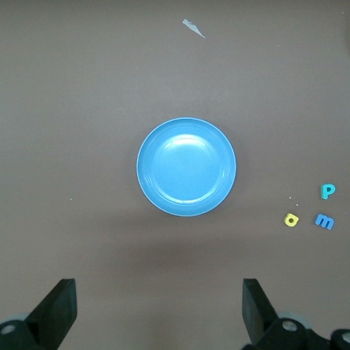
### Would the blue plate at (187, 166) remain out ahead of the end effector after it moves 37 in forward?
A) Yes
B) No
B

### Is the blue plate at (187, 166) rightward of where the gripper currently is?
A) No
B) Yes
B

